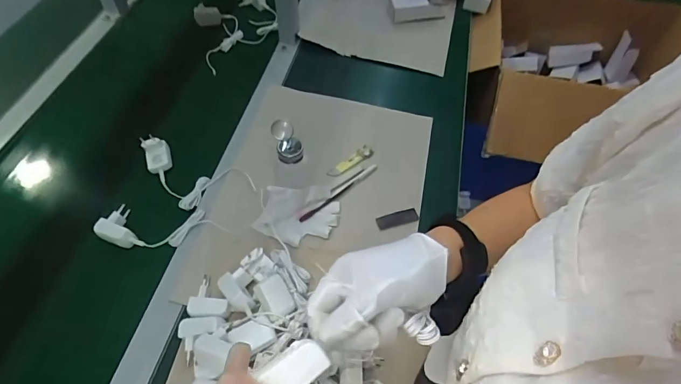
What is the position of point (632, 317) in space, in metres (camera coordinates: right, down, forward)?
(0.154, 0.066, 0.208)

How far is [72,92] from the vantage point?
1150 mm

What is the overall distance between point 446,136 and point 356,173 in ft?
1.539

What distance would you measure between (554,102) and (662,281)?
959mm

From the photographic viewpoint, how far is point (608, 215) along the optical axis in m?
0.254

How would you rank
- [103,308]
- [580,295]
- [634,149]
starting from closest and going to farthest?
[580,295]
[634,149]
[103,308]

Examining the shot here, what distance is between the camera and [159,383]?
20.65 inches

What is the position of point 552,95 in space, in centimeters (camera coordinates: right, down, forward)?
(54.7, -25.0, 101.6)

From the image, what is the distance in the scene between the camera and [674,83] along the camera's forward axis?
24.8cm

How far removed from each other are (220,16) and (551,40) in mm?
1055

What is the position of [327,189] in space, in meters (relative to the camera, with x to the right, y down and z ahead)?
(-0.024, -0.005, 0.711)

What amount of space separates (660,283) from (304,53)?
0.828 meters

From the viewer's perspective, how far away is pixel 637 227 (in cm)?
23.0

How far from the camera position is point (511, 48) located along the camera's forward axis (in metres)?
1.259

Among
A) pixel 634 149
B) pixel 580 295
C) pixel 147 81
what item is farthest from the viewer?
pixel 147 81

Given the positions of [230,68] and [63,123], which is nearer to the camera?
[230,68]

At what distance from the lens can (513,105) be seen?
1015 mm

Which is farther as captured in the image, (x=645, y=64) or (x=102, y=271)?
(x=645, y=64)

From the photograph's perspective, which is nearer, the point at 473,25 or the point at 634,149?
the point at 634,149

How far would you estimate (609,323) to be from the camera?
0.713ft

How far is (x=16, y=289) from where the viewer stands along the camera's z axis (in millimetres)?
548

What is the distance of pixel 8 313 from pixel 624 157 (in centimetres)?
73.1

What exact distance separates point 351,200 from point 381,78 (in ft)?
1.265
